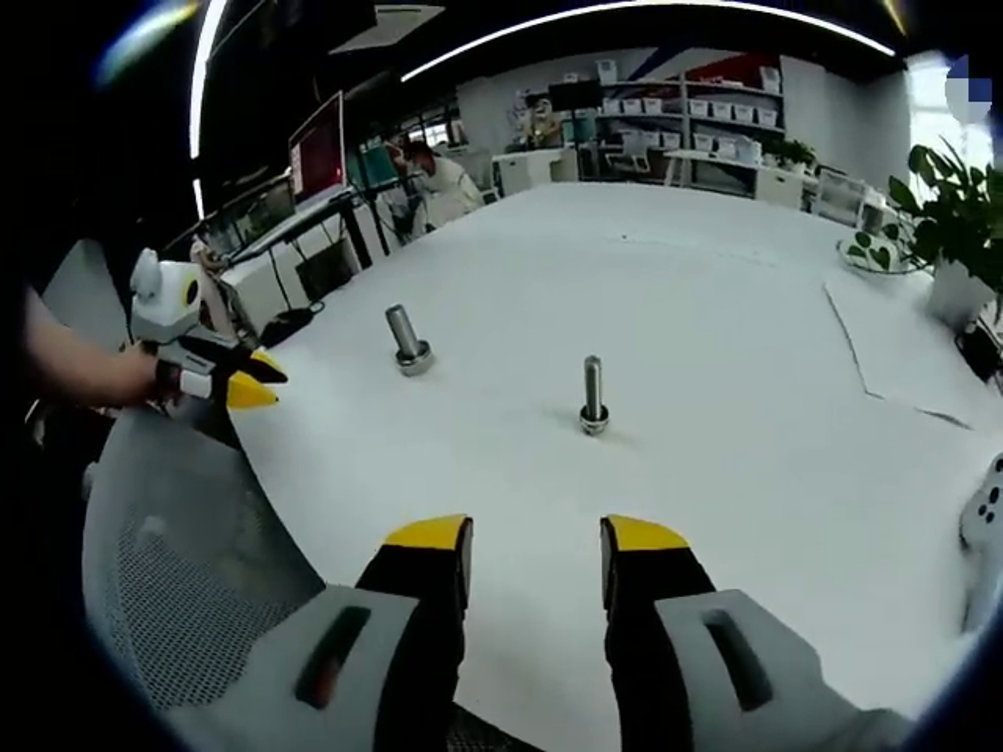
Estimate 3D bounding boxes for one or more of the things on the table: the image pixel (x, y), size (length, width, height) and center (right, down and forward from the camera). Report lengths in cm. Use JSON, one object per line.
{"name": "metal bolt", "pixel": [594, 415], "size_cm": [1.9, 1.1, 5.9], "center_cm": [5.9, 1.7, 20.4]}

